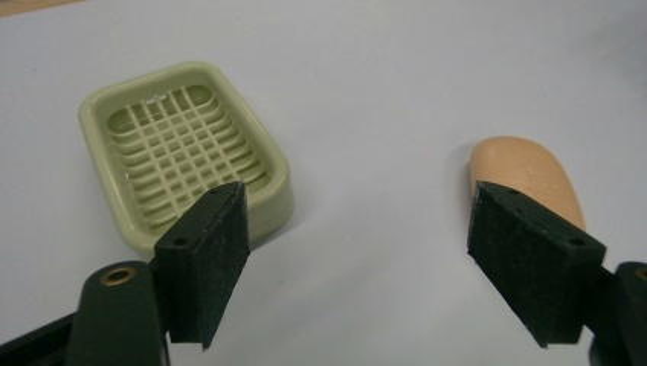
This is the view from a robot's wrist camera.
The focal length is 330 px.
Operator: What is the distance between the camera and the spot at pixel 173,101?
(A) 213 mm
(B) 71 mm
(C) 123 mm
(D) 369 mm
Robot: (A)
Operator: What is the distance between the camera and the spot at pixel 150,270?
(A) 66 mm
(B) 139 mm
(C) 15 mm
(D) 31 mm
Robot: (A)
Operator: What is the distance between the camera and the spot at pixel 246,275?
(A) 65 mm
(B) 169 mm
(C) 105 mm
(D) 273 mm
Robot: (B)
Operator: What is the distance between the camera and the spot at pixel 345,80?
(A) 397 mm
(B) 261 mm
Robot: (B)
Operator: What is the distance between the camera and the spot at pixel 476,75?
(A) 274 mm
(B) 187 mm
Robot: (A)
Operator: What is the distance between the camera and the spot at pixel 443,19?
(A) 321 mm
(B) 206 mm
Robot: (A)
